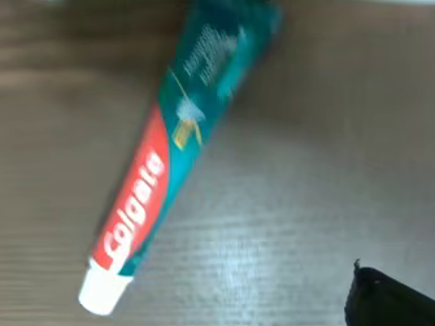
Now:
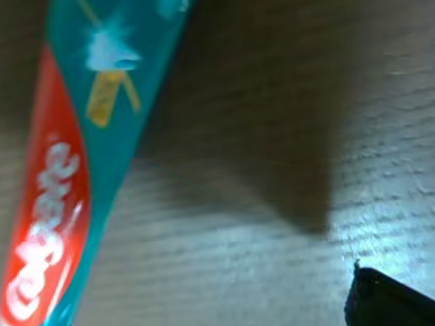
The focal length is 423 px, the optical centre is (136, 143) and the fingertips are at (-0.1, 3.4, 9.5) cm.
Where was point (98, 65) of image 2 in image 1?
[182, 116]
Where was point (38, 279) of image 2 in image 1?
[125, 233]
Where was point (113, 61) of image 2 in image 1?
[191, 115]
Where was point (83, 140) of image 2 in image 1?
[168, 156]
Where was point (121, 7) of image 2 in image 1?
[198, 90]
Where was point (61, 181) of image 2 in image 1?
[152, 175]
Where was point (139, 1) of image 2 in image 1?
[207, 93]
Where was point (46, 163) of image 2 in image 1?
[145, 162]
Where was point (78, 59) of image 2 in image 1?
[173, 115]
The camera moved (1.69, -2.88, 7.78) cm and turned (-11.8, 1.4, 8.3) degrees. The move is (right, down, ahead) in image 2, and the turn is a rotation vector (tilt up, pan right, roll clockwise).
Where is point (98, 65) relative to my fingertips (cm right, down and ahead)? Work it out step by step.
Match in image 1: (182, 116)
Lens distortion: small
With the camera's turn undone = (182, 116) rotated by (11.8, -1.4, -8.3) degrees = (162, 21)
Shift in x = 162 - 98 = 64 px
Pixels from centre = 162 - 136 = 26 px
Depth = (focal length * move right - pixels from centre * move ahead) / shift = (423 * 1.69 - 26 * 7.78) / 64 = (714.87 - 202.28) / 64 = 512.59 / 64 = 8.0 cm
Right of the camera = (x - centre x) * depth / focal length = (98 - 136) * 8.0 / 423 = -0.7 cm
Down from the camera = (y - centre y) * depth / focal length = (65 - 143) * 8.0 / 423 = -1.5 cm
Offset = (right, down, depth) - fingertips = (-0.7, -1.5, 8.0) - (-0.1, 3.4, 9.5) = (-0.6, -4.9, -1.5) cm
Would closing now pinch that exact spot? no
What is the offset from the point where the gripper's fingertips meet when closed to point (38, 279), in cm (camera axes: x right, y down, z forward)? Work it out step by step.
Match in image 1: (125, 233)
Lens distortion: small
With the camera's turn undone = (125, 233) rotated by (11.8, -1.4, -8.3) degrees = (122, 146)
Shift in y = 146 - 279 = -133 px
Pixels from centre = 146 - 143 = 3 px
Depth = (focal length * move down - pixels from centre * move ahead) / shift = (423 * (-2.88) - 3 * 7.78) / (-133) = (-1218.24 - 23.34) / (-133) = -1241.58 / (-133) = 9.3 cm
Right of the camera = (x - centre x) * depth / focal length = (38 - 136) * 9.3 / 423 = -2.2 cm
Down from the camera = (y - centre y) * depth / focal length = (279 - 143) * 9.3 / 423 = 3.0 cm
Offset = (right, down, depth) - fingertips = (-2.2, 3.0, 9.3) - (-0.1, 3.4, 9.5) = (-2.1, -0.4, -0.2) cm
Would closing now pinch that exact spot? maybe
